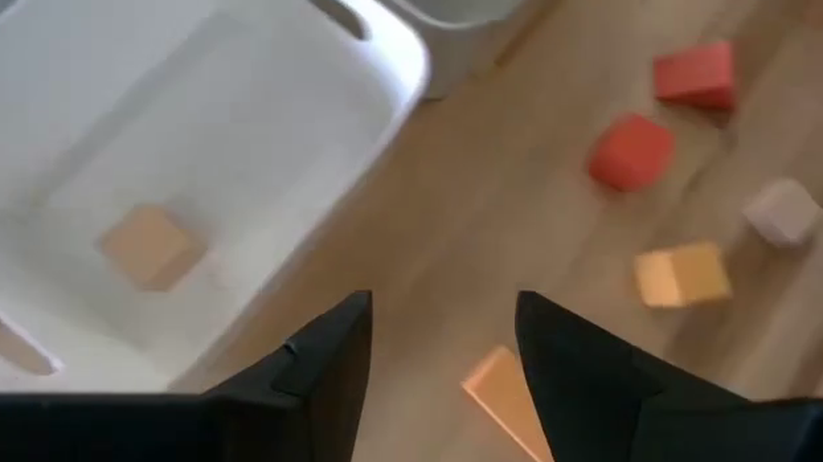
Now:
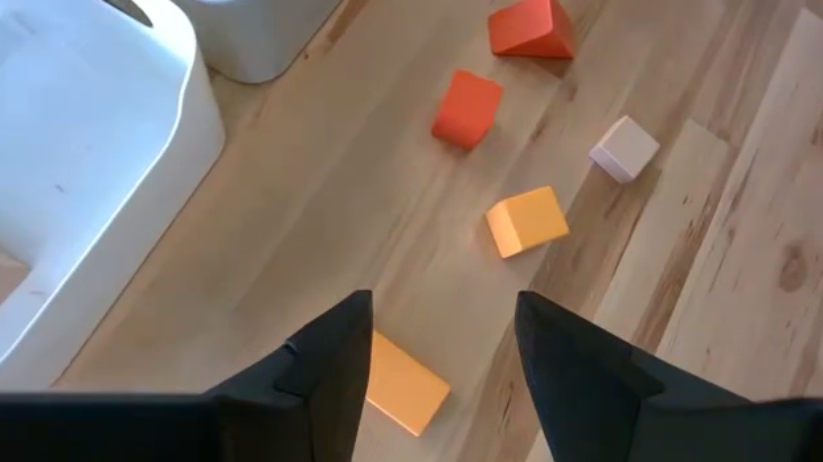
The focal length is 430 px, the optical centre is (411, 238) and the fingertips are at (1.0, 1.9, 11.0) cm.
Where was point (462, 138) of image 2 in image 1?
[623, 181]
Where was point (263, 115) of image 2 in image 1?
[428, 132]
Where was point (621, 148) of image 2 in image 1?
[784, 212]
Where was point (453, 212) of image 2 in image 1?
[601, 255]
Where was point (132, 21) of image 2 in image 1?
[342, 35]
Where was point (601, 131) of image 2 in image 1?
[758, 189]
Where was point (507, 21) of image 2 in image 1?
[674, 69]
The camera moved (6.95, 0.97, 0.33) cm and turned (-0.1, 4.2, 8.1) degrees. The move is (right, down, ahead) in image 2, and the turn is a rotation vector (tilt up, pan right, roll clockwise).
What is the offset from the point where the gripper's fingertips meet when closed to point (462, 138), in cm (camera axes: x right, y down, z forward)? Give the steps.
Same point in image 1: (623, 181)
Lens distortion: small
With the camera's turn undone = (623, 181) rotated by (0.1, -4.2, -8.1) degrees = (576, 156)
Parallax in x = 576 − 462 = 114 px
Pixels from centre = 576 − 411 = 165 px
Depth = (focal length × move right − pixels from centre × move ahead) ÷ parallax = (430 × 6.95 − 165 × 0.33) ÷ 114 = (2988.5 − 54.45) ÷ 114 = 2934.05 ÷ 114 = 25.7 cm
Right of the camera = (x − centre x) × depth ÷ focal length = (462 − 411) × 25.7 ÷ 430 = 3.0 cm
Down from the camera = (y − centre y) × depth ÷ focal length = (138 − 238) × 25.7 ÷ 430 = -6.0 cm
Offset = (right, down, depth) − fingertips = (3.0, -6.0, 25.7) − (1.0, 1.9, 11.0) = (2.0, -7.9, 14.7) cm
Is that point where the fingertips would close? no
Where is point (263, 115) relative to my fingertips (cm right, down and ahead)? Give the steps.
Same point in image 1: (428, 132)
Lens distortion: small
With the camera's turn undone = (428, 132) rotated by (0.1, -4.2, -8.1) degrees = (381, 132)
Parallax in x = 381 − 263 = 118 px
Pixels from centre = 381 − 411 = -30 px
Depth = (focal length × move right − pixels from centre × move ahead) ÷ parallax = (430 × 6.95 − (-30) × 0.33) ÷ 118 = (2988.5 − (-9.9)) ÷ 118 = 2998.4 ÷ 118 = 25.4 cm
Right of the camera = (x − centre x) × depth ÷ focal length = (263 − 411) × 25.4 ÷ 430 = -8.7 cm
Down from the camera = (y − centre y) × depth ÷ focal length = (115 − 238) × 25.4 ÷ 430 = -7.3 cm
Offset = (right, down, depth) − fingertips = (-8.7, -7.3, 25.4) − (1.0, 1.9, 11.0) = (-9.7, -9.2, 14.4) cm
Is that point where the fingertips would close? no
